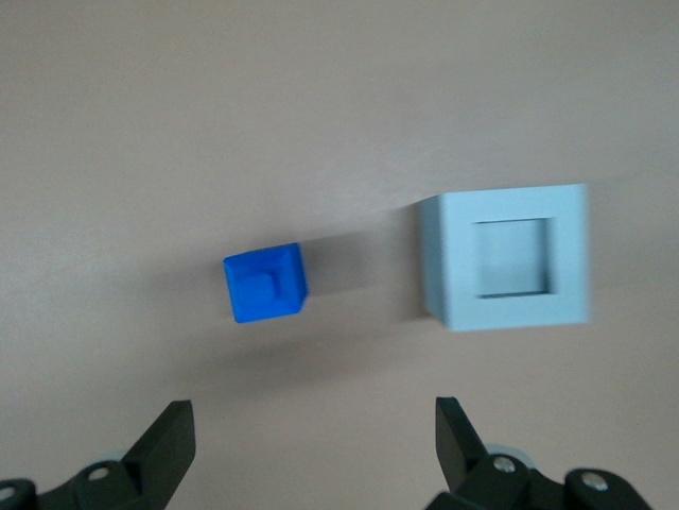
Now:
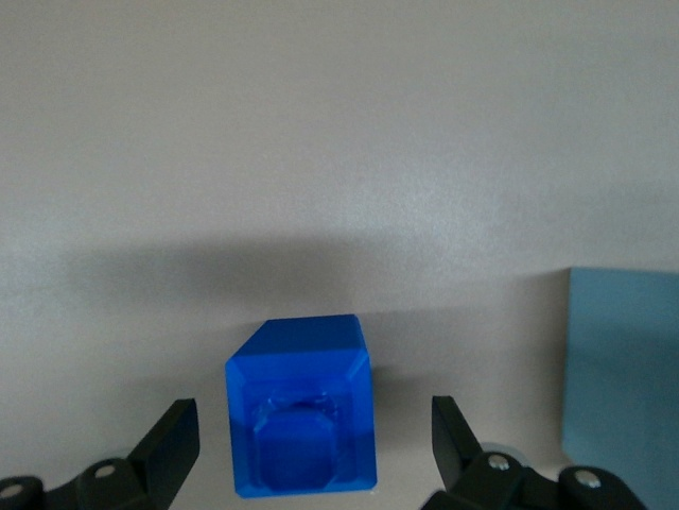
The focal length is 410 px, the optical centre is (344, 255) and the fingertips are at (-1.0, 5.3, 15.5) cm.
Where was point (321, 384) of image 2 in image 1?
[267, 263]
